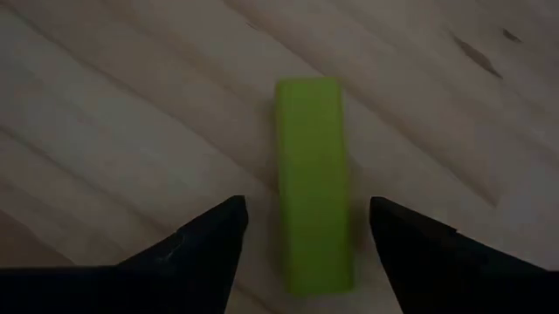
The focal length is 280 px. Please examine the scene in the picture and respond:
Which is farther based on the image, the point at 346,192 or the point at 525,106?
the point at 525,106

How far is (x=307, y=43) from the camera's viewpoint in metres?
0.116

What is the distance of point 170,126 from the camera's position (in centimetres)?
10.8

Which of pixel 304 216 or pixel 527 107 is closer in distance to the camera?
pixel 304 216

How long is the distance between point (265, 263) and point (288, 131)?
51 mm

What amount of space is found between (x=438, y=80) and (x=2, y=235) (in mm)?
178

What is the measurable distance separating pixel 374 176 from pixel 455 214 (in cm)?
3.8

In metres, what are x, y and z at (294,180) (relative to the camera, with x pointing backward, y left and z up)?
(-0.098, -0.004, -0.008)

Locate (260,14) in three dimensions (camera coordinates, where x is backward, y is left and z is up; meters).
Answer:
(-0.116, 0.009, 0.059)

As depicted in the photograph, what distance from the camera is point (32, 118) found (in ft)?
0.341

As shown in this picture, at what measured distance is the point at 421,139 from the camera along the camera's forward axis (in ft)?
0.385

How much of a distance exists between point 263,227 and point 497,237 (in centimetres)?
9.7

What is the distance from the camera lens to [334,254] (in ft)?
0.316

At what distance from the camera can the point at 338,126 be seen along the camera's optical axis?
0.328 feet

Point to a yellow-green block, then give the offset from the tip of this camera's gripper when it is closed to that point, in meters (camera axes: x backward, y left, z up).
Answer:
[315, 182], offset (0.012, -0.001, 0.010)

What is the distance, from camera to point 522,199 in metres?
0.119

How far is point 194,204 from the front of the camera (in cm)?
10.6
